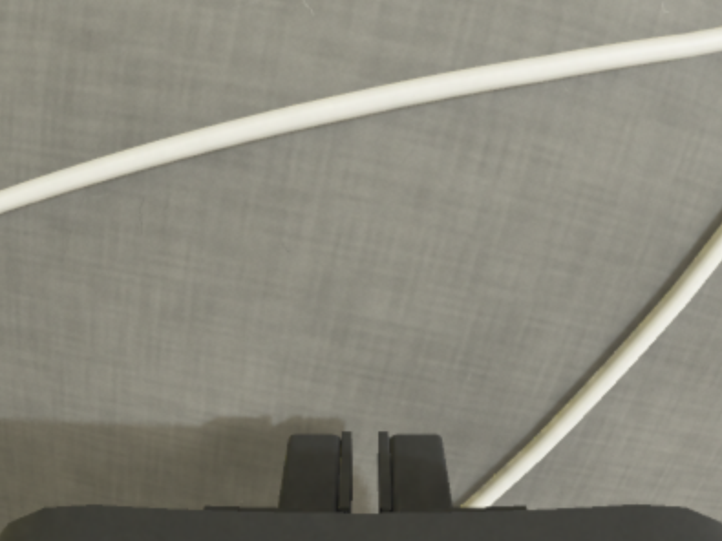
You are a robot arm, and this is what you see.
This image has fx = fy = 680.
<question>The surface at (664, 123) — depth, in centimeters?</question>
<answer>13.1 centimeters.</answer>
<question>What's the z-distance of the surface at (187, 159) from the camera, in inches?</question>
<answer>5.4 inches.</answer>
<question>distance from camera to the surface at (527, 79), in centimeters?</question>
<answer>12.5 centimeters.</answer>
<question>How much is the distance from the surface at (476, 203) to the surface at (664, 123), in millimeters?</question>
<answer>44 millimeters.</answer>
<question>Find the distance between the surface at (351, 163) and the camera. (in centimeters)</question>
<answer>13.7 centimeters.</answer>
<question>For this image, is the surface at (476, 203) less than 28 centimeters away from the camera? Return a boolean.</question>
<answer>True</answer>
